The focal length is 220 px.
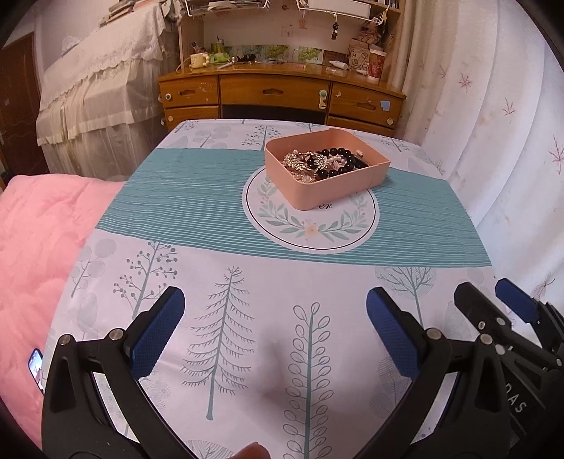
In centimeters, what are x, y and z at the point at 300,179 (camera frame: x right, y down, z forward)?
(3.6, -6.4, 32.6)

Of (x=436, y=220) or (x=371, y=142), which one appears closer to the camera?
(x=436, y=220)

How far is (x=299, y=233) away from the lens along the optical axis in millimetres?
267

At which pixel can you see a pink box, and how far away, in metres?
(338, 187), 0.291 metres

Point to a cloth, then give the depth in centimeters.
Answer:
(247, 282), 22.0 centimeters

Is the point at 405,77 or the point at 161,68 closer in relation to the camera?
the point at 405,77

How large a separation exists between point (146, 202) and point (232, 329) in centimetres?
23.7

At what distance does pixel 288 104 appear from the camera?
85.9 centimetres

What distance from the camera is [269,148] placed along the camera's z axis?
335 mm

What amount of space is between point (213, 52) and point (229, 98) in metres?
0.561

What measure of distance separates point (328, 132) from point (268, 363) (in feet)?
1.247

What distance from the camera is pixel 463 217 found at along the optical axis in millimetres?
304

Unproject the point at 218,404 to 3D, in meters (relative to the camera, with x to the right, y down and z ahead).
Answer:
(-0.051, 0.159, 0.134)

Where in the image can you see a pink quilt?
(39,247)

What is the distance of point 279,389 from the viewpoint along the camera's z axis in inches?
5.82

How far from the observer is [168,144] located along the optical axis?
0.419 meters

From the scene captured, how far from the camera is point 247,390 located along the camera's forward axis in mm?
146

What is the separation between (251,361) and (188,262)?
0.129m

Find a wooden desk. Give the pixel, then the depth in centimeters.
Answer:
(279,92), 82.5 centimeters

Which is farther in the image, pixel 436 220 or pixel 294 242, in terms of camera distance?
pixel 436 220

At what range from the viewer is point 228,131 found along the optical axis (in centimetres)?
45.5
